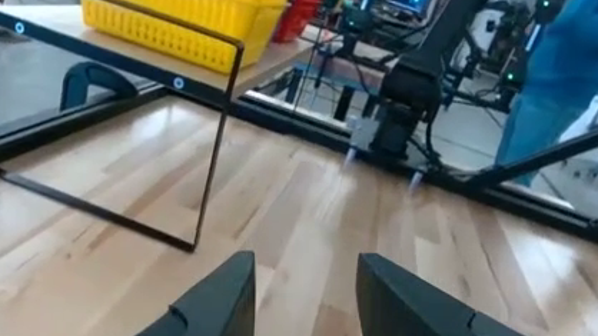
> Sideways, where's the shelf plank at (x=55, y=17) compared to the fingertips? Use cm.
18.3 centimeters to the left
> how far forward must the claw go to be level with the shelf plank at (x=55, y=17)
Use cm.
29.1 centimeters
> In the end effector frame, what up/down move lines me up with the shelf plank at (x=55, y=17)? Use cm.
6.3 centimeters up
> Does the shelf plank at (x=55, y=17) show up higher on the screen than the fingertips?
yes
